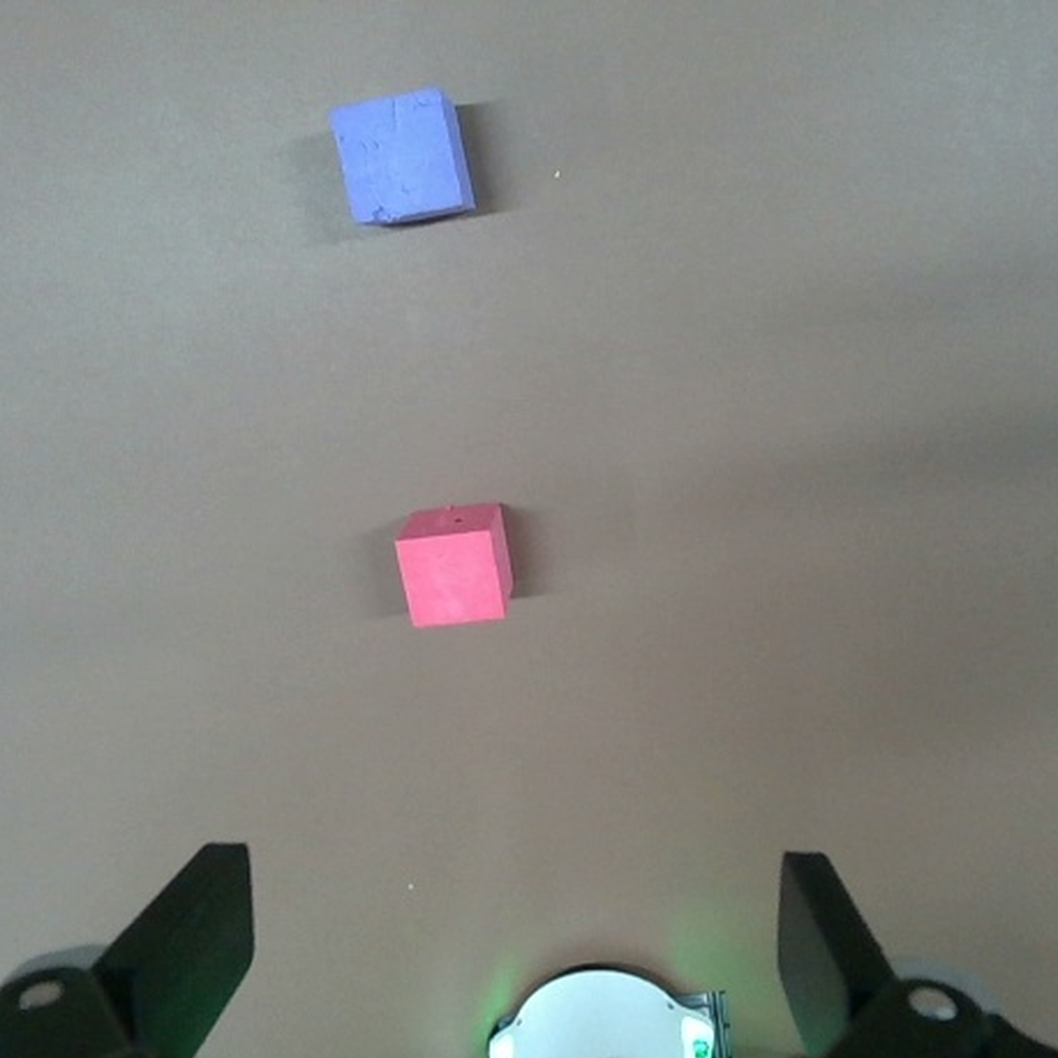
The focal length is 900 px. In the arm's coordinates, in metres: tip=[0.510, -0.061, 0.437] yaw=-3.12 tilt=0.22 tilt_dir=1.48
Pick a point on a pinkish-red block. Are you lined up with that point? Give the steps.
Pinkish-red block: at (451, 548)
Spot straight below the gripper: (571, 456)
Error right in the picture ≈ -0.073 m
Error up in the picture ≈ -0.046 m
Picture right, in the arm's axes = (cos(yaw), sin(yaw)) = (cos(-3.12), sin(-3.12)) = (-1.000, -0.022)
Picture up, in the arm's axes = (-sin(yaw), cos(yaw)) = (0.022, -1.000)
Move = error right * picture right + error up * picture up = -0.073 * (-1.000, -0.022) + (-0.046) * (0.022, -1.000) = (0.072, 0.048) m
New position = tip + move = (0.510, -0.061) + (0.072, 0.048) = (0.582, -0.013) m
Distance to move = sqrt(0.072^2 + 0.048^2) = 0.087 m
Lined up (within 0.02 m)? 0.087 >= 0.02, so no
